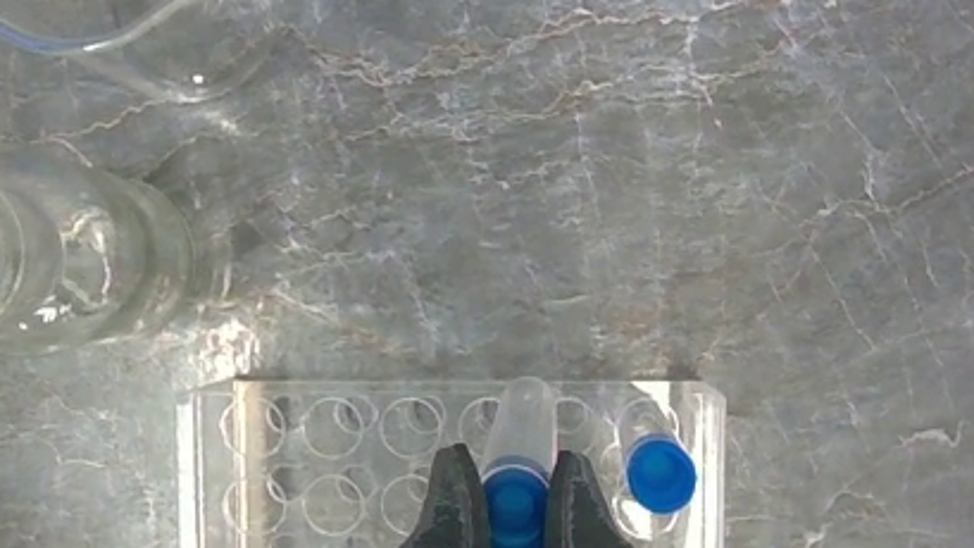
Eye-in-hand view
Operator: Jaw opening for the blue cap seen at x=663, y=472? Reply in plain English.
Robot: That'd be about 1.3 centimeters.
